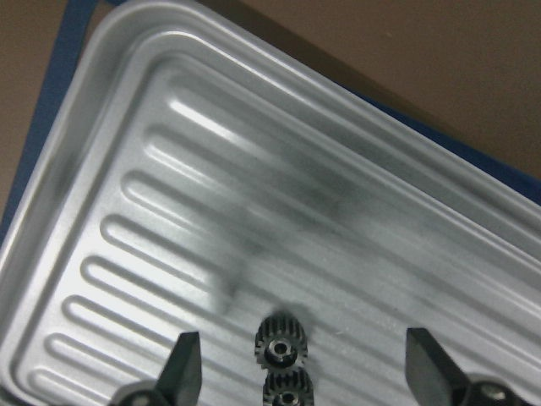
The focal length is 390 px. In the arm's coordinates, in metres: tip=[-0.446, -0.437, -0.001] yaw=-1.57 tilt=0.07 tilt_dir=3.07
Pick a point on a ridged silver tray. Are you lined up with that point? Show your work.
Ridged silver tray: pixel (169, 169)
Spot straight below the gripper: (301, 344)
Offset right in the picture ~ -0.050 m
Offset up in the picture ~ 0.072 m
Picture right, in the arm's axes = (cos(yaw), sin(yaw)) = (cos(-1.57), sin(-1.57)) = (0.001, -1.000)
Picture up, in the arm's axes = (-sin(yaw), cos(yaw)) = (1.000, 0.001)
Move = offset right * picture right + offset up * picture up = -0.050 * (0.001, -1.000) + 0.072 * (1.000, 0.001) = (0.072, 0.050) m
New position = tip + move = (-0.446, -0.437) + (0.072, 0.050) = (-0.374, -0.387) m
Distance to move = sqrt(0.072**2 + 0.050**2) = 0.088 m
Lined up (within 0.02 m)? 0.088 >= 0.02, so no
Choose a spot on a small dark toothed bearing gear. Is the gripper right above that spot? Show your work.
Small dark toothed bearing gear: pixel (280, 345)
Spot straight below the gripper: (301, 344)
Offset right in the picture ~ -0.009 m
Offset up in the picture ~ -0.001 m
Picture right, in the arm's axes = (cos(yaw), sin(yaw)) = (cos(-1.57), sin(-1.57)) = (0.001, -1.000)
Picture up, in the arm's axes = (-sin(yaw), cos(yaw)) = (1.000, 0.001)
Move = offset right * picture right + offset up * picture up = -0.009 * (0.001, -1.000) + (-0.001) * (1.000, 0.001) = (-0.001, 0.009) m
New position = tip + move = (-0.446, -0.437) + (-0.001, 0.009) = (-0.447, -0.428) m
Distance to move = sqrt((-0.001)**2 + 0.009**2) = 0.009 m
Lined up (within 0.02 m)? 0.009 < 0.02, so yes
